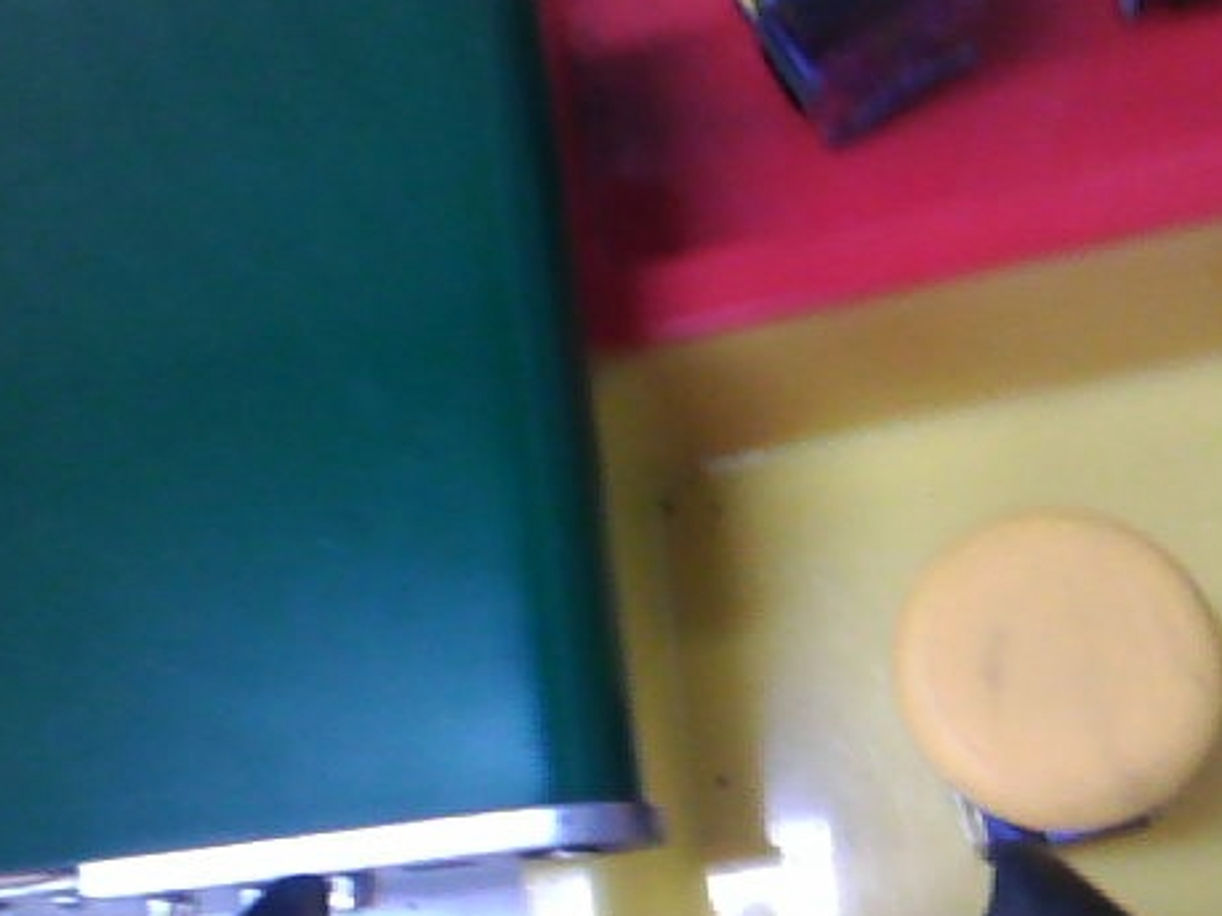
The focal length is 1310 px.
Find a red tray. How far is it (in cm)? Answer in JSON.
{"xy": [1098, 129], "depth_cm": 24.1}
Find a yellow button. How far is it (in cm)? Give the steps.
Location: (1058, 653)
Opposite edges: (1060, 512), (1060, 829)
Apparent size = 829 − 512 = 317 px
True size ≈ 3.8 cm
Distance from the camera = focal length × true size / apparent size = 1310 × 3.8 / 317 = 15.7 cm
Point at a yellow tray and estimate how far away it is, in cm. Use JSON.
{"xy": [1204, 387], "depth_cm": 23.1}
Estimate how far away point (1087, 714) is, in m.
0.15
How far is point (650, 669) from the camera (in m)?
0.23
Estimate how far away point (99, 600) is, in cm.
19.4
